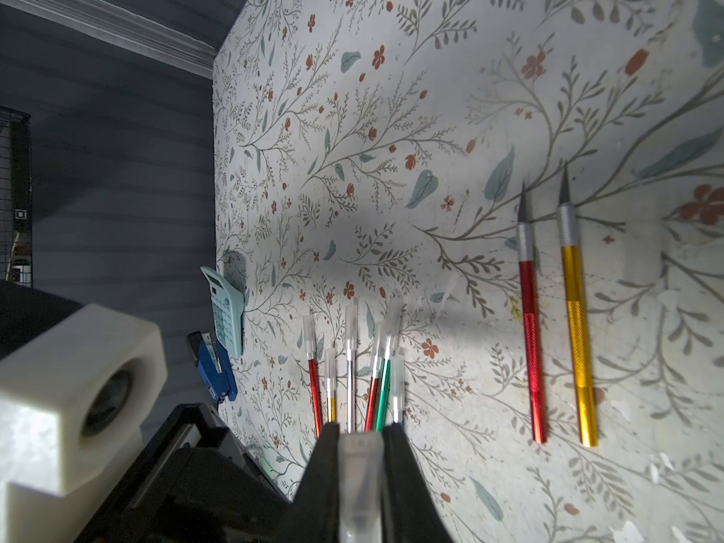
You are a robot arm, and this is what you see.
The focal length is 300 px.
What distance separates the spot at pixel 550,306 from the camera?
1. 31.5 cm
2. 16.7 cm
3. 59.4 cm
4. 112.1 cm
Answer:
2. 16.7 cm
From this vantage point, how far off is the spot at pixel 230,181?
1. 56.7 cm
2. 22.1 cm
3. 90.9 cm
4. 35.4 cm
Answer:
1. 56.7 cm
Compute the depth of the spot at pixel 330,247 in camera coordinates.
1. 16.5 cm
2. 4.2 cm
3. 32.9 cm
4. 8.3 cm
Answer:
3. 32.9 cm
The spot at pixel 436,42 and the spot at pixel 247,217: which is further from the camera?
1. the spot at pixel 247,217
2. the spot at pixel 436,42
Answer:
1. the spot at pixel 247,217
What's the z-distance of the spot at pixel 551,177 from the camera?
1. 8.8 cm
2. 16.5 cm
Answer:
2. 16.5 cm
How far is the spot at pixel 551,177 away from the spot at pixel 550,306?
1. 11.9 cm
2. 6.6 cm
Answer:
2. 6.6 cm
the camera and the spot at pixel 592,454 more than 30 cm apart?
1. No
2. Yes
Answer:
1. No
